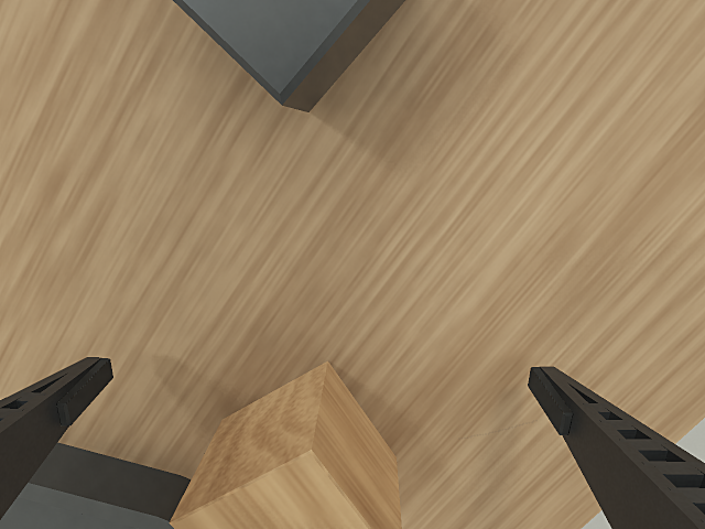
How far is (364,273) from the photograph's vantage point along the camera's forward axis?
0.125 m

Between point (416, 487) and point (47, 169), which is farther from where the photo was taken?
point (416, 487)

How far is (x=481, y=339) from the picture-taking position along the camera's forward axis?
129 millimetres

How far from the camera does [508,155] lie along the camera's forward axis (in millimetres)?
114

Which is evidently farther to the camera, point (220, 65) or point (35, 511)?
point (35, 511)

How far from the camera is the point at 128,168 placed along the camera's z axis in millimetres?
119

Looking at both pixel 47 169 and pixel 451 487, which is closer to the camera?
pixel 47 169

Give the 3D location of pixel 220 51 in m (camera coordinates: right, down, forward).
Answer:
(-0.032, -0.052, 0.110)

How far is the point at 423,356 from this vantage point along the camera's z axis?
5.16 inches

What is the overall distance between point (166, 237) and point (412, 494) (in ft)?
0.359

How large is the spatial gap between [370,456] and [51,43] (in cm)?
13.3

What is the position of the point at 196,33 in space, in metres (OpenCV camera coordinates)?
(-0.038, -0.056, 0.109)

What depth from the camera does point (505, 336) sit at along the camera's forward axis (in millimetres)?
128

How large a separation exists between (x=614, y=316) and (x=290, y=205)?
9.4 cm

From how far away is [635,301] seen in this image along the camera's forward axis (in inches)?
4.87

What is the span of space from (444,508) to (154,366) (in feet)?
0.335

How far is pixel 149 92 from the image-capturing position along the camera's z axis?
113mm
